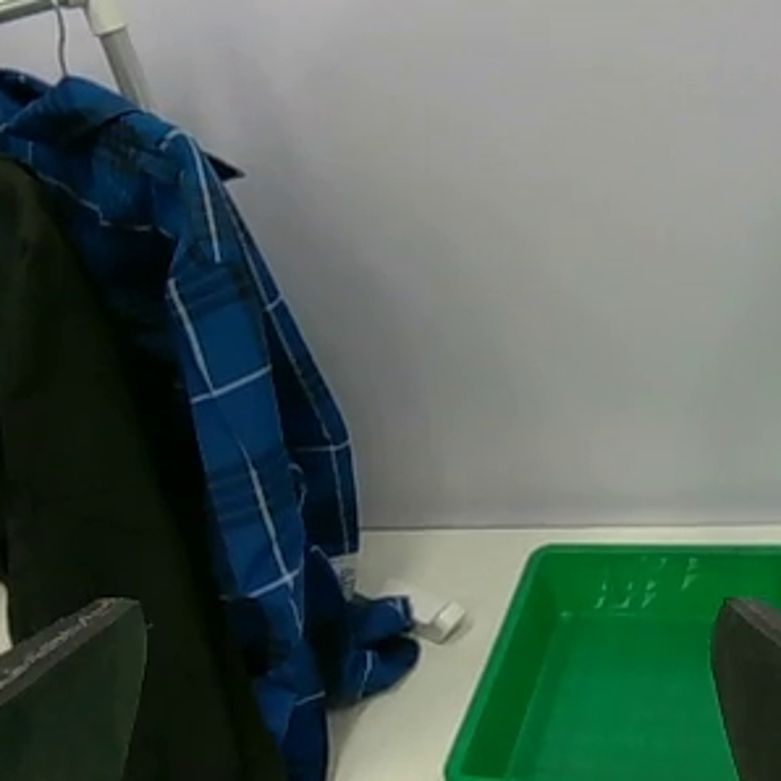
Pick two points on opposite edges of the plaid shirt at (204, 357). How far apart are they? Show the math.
Actual size ~ 46.7 cm
Endpoints: (80, 80), (358, 699)
Size in the image = sqrt((358 - 80)**2 + (699 - 80)**2) = 679 px
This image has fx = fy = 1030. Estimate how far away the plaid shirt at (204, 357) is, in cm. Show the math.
Distance = focal length * actual size / size in the image = 1030 * 46.7 / 679 = 70.8 cm
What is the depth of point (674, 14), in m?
0.70
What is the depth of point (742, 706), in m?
0.14
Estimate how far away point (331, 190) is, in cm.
84.2
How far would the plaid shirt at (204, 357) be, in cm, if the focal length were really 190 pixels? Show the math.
Distance = focal length * actual size / size in the image = 190 * 46.7 / 679 = 13.1 cm
